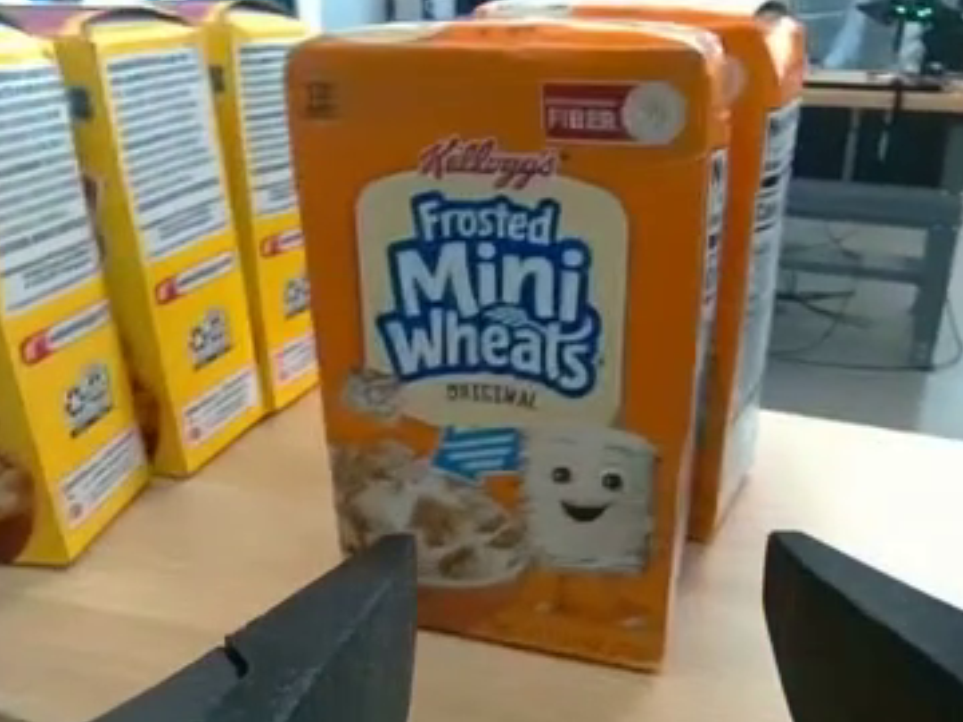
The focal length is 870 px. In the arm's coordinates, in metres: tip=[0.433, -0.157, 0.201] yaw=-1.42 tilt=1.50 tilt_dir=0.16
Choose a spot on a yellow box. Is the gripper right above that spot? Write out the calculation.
Yellow box: pixel (132, 54)
Where the gripper would land: below the image
Error right in the image: about -0.103 m
Error up in the image: about 0.135 m
Image right, in the arm's axes = (cos(yaw), sin(yaw)) = (cos(-1.42), sin(-1.42)) = (0.150, -0.989)
Image up, in the arm's axes = (-sin(yaw), cos(yaw)) = (0.989, 0.150)
Move = error right * image right + error up * image up = -0.103 * (0.150, -0.989) + 0.135 * (0.989, 0.150) = (0.118, 0.122) m
Goal = tip + move = (0.433, -0.157) + (0.118, 0.122) = (0.551, -0.035) m
Distance to move = sqrt(0.118^2 + 0.122^2) = 0.170 m
Lined up (within 0.02 m)? 0.170 >= 0.02, so no
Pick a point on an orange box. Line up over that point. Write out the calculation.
Orange box: pixel (750, 20)
Where the gripper would land: below the image
Error right in the image: about 0.037 m
Error up in the image: about 0.100 m
Image right, in the arm's axes = (cos(yaw), sin(yaw)) = (cos(-1.42), sin(-1.42)) = (0.150, -0.989)
Image up, in the arm's axes = (-sin(yaw), cos(yaw)) = (0.989, 0.150)
Move = error right * image right + error up * image up = 0.037 * (0.150, -0.989) + 0.100 * (0.989, 0.150) = (0.104, -0.022) m
Goal = tip + move = (0.433, -0.157) + (0.104, -0.022) = (0.537, -0.179) m
Distance to move = sqrt(0.104^2 + (-0.022)^2) = 0.106 m
Lined up before moving (within 0.02 m)? 0.106 >= 0.02, so no
